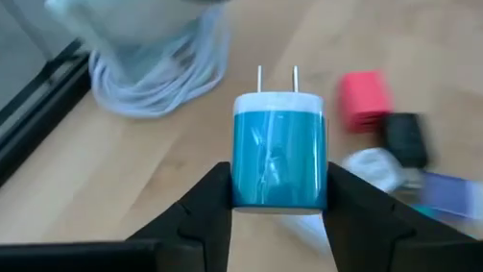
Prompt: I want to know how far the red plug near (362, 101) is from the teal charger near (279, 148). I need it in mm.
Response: About 169mm.

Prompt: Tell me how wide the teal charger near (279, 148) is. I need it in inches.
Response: About 1.1in.

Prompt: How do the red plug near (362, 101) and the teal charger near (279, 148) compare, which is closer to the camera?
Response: The teal charger.

